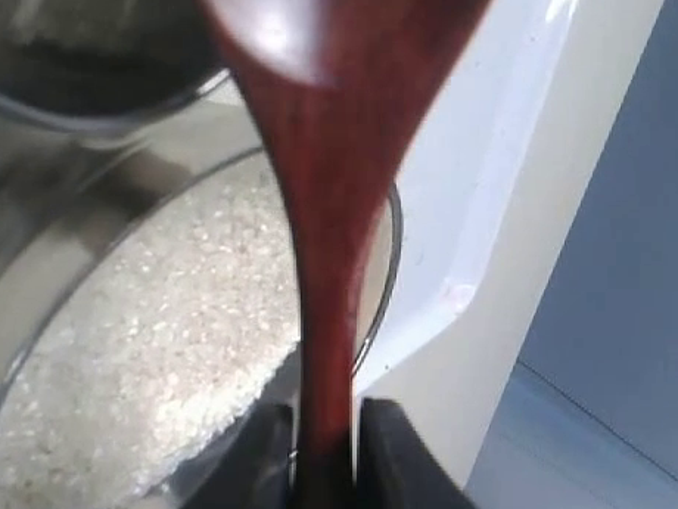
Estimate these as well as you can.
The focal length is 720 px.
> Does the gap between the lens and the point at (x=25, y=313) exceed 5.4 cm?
yep
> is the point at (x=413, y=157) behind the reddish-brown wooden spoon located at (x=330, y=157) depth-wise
yep
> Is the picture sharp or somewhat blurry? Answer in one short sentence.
The picture is somewhat blurry.
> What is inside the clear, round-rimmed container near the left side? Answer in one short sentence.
Small, pale, rice-like grains are inside the container.
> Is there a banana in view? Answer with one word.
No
